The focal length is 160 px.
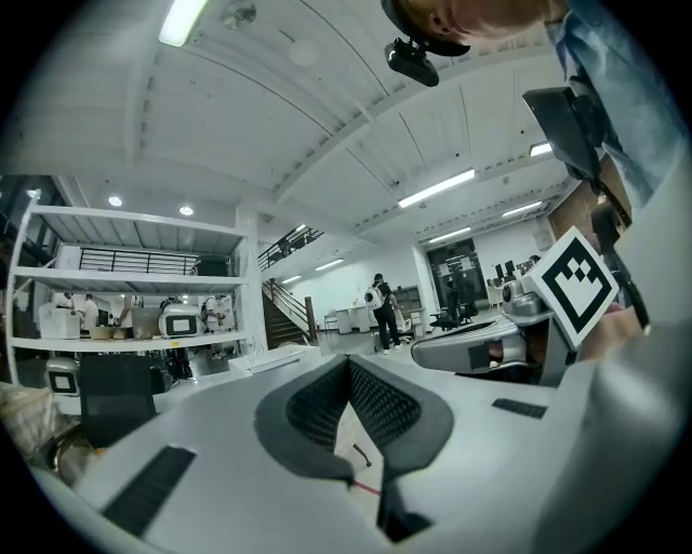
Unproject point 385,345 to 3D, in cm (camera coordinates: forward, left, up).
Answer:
(279.0, -71.7, -125.1)

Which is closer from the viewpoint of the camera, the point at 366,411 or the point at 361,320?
the point at 366,411

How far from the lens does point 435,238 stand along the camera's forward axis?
441.9cm

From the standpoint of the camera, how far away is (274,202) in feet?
6.856

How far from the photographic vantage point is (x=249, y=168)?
5.214ft

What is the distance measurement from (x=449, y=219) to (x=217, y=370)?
246.40 inches

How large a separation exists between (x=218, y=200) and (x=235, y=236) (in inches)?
38.94

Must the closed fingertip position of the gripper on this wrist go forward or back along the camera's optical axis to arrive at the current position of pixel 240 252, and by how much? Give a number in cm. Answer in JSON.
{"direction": "forward", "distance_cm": 143.2}

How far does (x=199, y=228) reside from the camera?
3.136ft

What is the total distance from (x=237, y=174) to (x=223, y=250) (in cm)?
101.6

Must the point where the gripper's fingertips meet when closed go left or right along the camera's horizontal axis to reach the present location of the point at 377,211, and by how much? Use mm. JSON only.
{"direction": "right", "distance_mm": 639}

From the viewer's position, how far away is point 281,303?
15.942 feet

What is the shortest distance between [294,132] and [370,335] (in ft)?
13.265

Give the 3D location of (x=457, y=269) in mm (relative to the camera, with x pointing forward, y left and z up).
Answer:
(4819, -3733, 237)

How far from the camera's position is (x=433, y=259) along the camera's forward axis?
5.254m

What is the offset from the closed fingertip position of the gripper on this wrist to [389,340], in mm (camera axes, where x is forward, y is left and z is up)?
(2795, -817, -1142)

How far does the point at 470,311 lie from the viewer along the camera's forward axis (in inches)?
121.10

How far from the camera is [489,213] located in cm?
348.0

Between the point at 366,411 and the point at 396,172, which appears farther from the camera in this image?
the point at 396,172

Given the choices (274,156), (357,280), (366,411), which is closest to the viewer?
(366,411)

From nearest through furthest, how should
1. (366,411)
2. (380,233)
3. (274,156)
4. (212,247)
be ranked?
(366,411), (212,247), (274,156), (380,233)

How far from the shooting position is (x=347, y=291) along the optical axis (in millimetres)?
4729

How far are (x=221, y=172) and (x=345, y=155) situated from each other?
154.6 cm

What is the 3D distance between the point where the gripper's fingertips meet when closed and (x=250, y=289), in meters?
1.322

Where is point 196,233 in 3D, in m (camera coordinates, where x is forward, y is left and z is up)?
(1.039, 1.234, 0.362)

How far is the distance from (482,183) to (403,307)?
11.009 ft

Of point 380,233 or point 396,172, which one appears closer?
point 396,172
